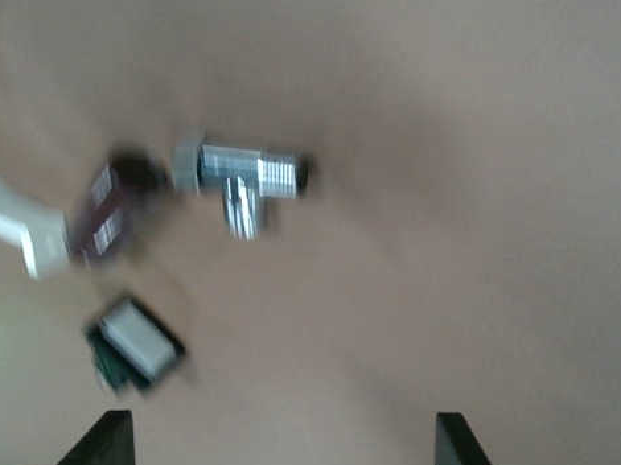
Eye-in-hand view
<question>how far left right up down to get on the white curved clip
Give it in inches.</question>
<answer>Left by 6.4 inches, then up by 2.7 inches</answer>
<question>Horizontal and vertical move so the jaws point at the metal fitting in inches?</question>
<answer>Left by 0.7 inches, then up by 3.4 inches</answer>
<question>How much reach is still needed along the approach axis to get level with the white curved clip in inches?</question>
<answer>5.1 inches</answer>
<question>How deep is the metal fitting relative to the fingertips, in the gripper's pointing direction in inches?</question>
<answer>2.2 inches</answer>
